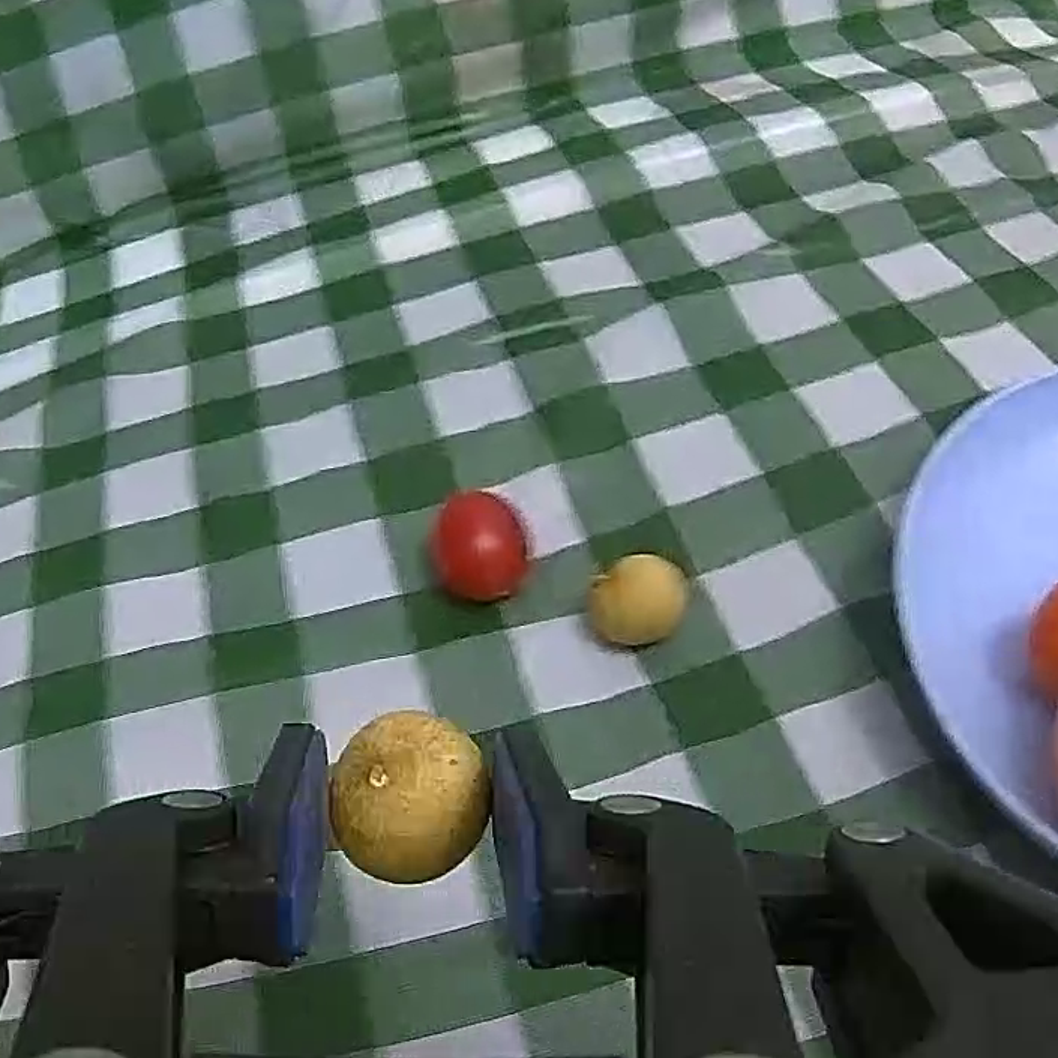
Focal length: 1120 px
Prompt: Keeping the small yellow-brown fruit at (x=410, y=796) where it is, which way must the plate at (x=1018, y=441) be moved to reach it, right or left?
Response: Left

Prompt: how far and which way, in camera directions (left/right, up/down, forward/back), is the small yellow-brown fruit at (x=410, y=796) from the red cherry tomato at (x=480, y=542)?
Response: 0.8 inches to the left; 0.8 inches down; 7.8 inches back

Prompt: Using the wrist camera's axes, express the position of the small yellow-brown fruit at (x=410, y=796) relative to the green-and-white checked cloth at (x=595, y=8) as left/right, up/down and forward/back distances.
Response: 3.5 inches to the left; 10.9 inches down; 15.2 inches back

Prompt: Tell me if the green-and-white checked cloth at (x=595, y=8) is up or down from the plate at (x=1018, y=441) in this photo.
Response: Up

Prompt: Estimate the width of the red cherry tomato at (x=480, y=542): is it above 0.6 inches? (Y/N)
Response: Y

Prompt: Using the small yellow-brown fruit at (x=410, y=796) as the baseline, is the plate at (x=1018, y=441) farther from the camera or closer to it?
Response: Farther

